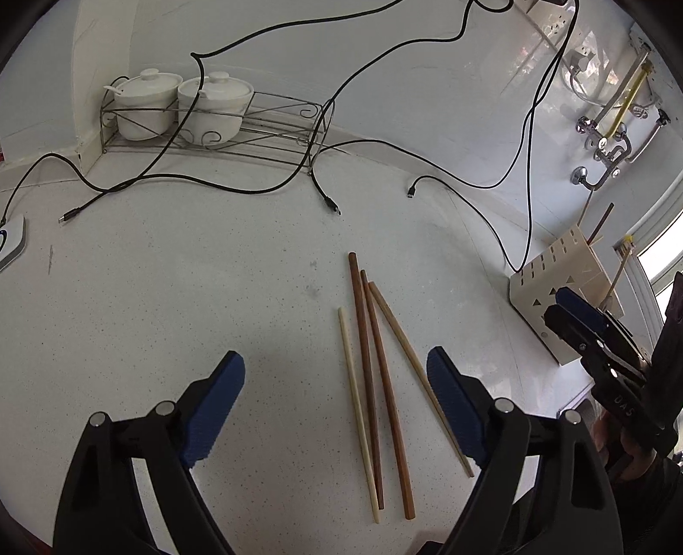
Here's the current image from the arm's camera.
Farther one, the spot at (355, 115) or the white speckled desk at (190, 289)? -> The spot at (355, 115)
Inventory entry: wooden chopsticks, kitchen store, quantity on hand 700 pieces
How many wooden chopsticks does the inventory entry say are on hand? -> The entry lists 700 pieces on hand.
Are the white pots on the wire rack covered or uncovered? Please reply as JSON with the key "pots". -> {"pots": "covered"}
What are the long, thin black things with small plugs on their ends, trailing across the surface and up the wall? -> Black cables
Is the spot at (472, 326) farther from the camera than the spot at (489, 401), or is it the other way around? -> The spot at (472, 326)
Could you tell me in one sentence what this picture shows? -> Robot gripper jaws reach over a pale speckled countertop where several thin sticks lie, with black cables, white lidded pots on a wire rack and a perforated holder around them.
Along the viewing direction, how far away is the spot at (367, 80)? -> 12.4 inches
